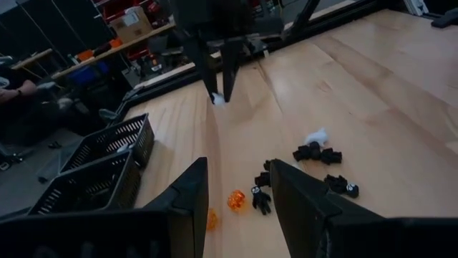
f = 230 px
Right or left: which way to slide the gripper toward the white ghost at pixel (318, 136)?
right
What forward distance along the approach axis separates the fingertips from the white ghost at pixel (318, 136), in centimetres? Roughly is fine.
~18 centimetres
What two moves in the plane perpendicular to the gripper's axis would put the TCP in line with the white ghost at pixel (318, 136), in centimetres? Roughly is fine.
10 centimetres right, 5 centimetres down
